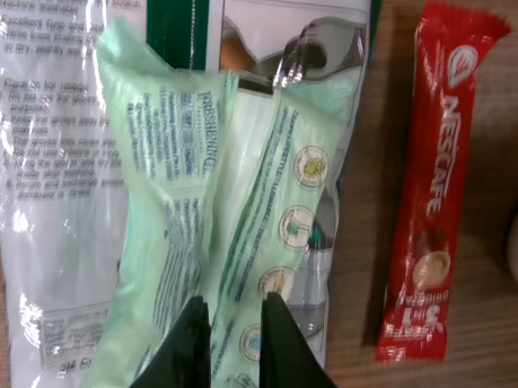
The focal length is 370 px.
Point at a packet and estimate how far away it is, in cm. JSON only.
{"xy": [459, 32], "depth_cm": 13.4}
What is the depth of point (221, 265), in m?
0.11
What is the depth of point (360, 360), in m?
0.18
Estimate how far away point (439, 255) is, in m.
0.15
